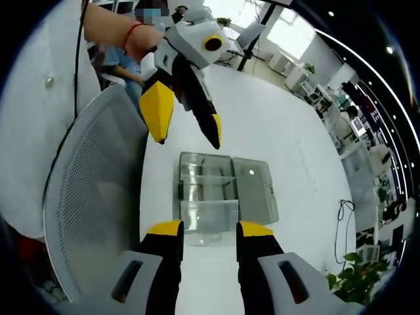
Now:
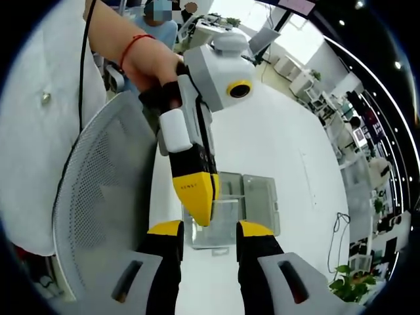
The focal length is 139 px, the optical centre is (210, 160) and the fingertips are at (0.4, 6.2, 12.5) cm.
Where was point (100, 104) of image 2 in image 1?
[95, 95]
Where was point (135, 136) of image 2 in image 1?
[126, 125]
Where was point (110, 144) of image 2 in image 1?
[102, 131]
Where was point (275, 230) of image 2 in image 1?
[273, 215]
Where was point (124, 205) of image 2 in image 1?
[114, 197]
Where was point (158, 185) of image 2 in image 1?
[148, 176]
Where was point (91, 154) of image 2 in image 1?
[84, 139]
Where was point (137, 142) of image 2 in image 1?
[128, 131]
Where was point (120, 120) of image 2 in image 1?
[112, 108]
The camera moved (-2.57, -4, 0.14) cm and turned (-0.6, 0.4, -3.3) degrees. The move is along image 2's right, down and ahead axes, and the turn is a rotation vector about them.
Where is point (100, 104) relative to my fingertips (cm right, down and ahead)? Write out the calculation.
Match in image 1: (95, 95)
Lens distortion: too large to triangulate
Depth ≈ 16.3 cm
Right of the camera ≈ -18.2 cm
Down from the camera ≈ -9.3 cm
From the fingertips = (right, down, depth) - fingertips = (-18.2, -9.3, 16.3) - (0.4, 6.2, 12.5) = (-18.6, -15.5, 3.8) cm
Between the fingers? no
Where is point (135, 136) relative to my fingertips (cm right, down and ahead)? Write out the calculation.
Match in image 1: (126, 125)
Lens distortion: too large to triangulate
Depth ≈ 25.0 cm
Right of the camera ≈ -15.2 cm
Down from the camera ≈ -4.8 cm
From the fingertips = (right, down, depth) - fingertips = (-15.2, -4.8, 25.0) - (0.4, 6.2, 12.5) = (-15.6, -11.0, 12.5) cm
Between the fingers? no
